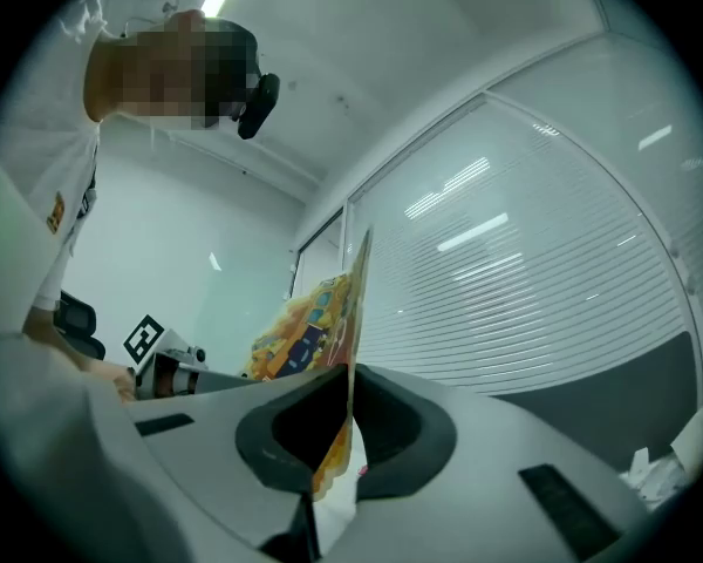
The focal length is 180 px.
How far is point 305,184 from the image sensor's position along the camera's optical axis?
7.921 ft

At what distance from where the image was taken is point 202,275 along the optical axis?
1406 millimetres

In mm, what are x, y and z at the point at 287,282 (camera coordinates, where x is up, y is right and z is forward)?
(-8, -701, 1877)

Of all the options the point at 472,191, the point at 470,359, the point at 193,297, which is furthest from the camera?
the point at 193,297

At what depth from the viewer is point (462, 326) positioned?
0.479m

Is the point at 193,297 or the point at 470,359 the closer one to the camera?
the point at 470,359

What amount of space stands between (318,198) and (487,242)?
206.6 cm

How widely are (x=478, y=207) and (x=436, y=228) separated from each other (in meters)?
0.186

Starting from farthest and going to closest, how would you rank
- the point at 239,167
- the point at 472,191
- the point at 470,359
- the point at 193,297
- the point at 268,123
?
the point at 239,167, the point at 268,123, the point at 193,297, the point at 472,191, the point at 470,359

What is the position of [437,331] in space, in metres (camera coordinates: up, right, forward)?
(-0.163, 0.281, 0.537)

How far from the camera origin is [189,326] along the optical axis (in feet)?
3.913

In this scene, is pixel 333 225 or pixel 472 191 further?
pixel 333 225

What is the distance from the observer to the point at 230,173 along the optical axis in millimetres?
1979

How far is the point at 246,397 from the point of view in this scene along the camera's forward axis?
2.46 inches

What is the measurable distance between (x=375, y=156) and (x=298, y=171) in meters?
1.430

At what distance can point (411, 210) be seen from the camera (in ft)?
2.719

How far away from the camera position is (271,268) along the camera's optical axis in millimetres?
1840

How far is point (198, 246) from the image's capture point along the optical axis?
1.465 metres

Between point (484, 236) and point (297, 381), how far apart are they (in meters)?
0.667

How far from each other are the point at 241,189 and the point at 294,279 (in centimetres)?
149.4

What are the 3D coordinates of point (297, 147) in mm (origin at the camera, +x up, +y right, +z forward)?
(1842, -744, 2016)

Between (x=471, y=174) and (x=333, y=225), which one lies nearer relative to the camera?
(x=471, y=174)

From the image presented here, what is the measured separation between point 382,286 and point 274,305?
4.279ft
